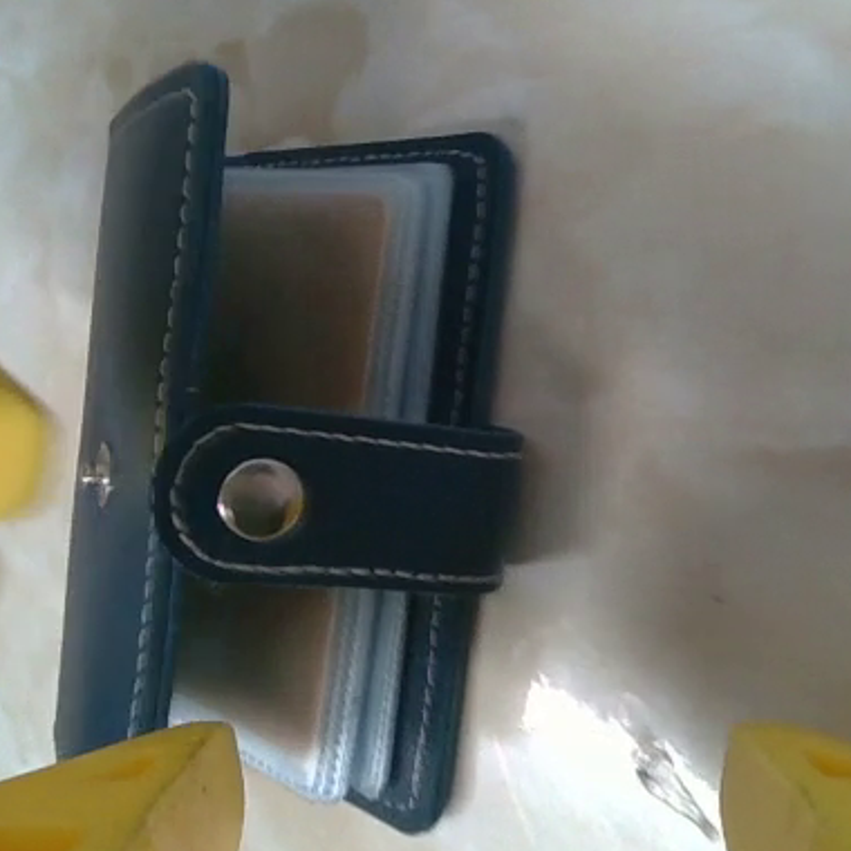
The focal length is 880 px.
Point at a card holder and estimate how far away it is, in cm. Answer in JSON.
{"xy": [301, 493], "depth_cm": 10.7}
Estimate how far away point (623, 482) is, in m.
0.118
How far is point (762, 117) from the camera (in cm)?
10.7
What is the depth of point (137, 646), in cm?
10.6
